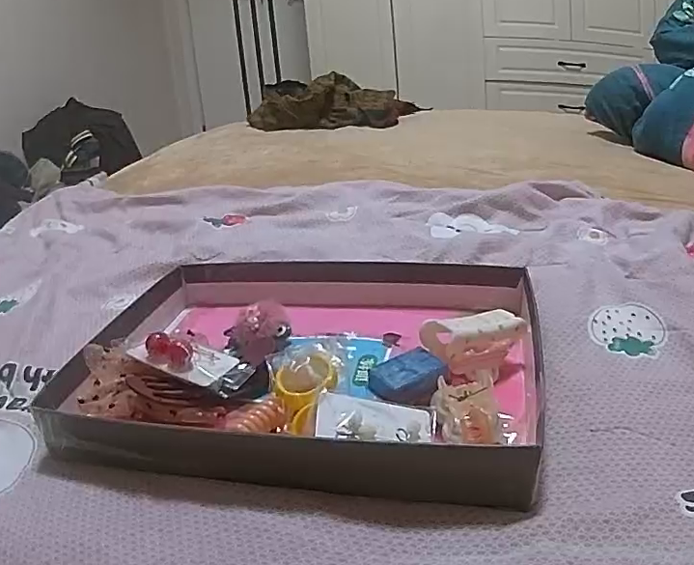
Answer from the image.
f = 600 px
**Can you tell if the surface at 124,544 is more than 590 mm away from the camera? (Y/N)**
N

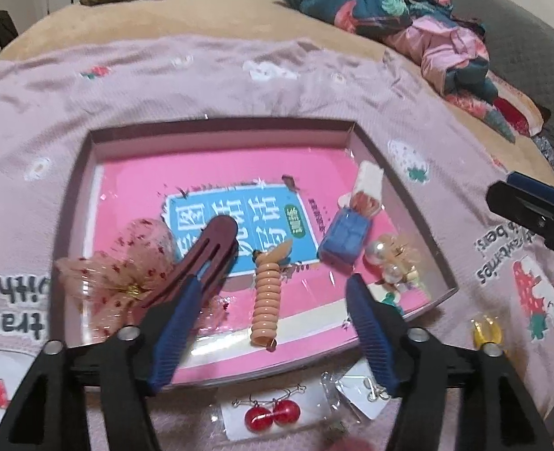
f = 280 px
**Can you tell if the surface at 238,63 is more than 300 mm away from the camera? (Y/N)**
Y

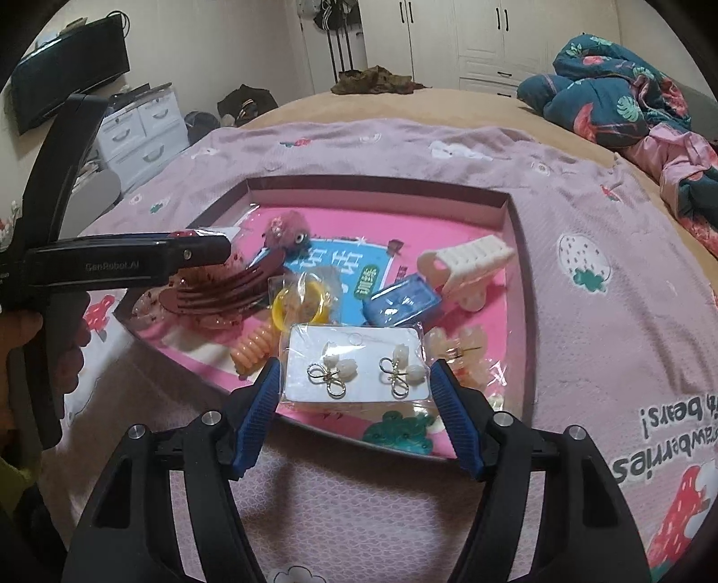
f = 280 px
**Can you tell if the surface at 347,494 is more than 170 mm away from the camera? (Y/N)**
N

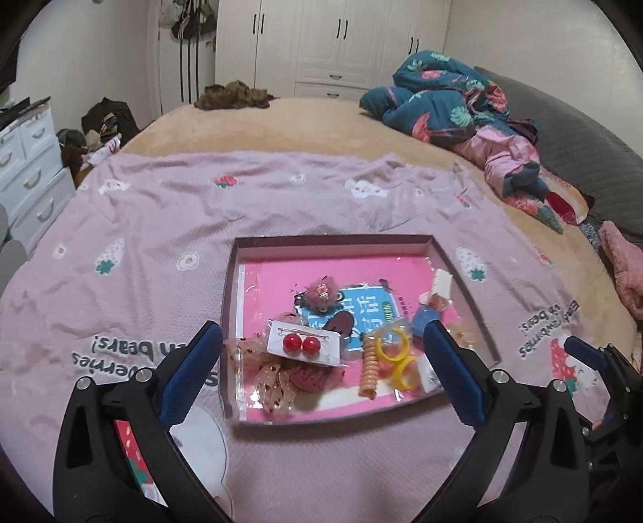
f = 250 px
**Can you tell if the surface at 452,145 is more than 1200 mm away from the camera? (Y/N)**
N

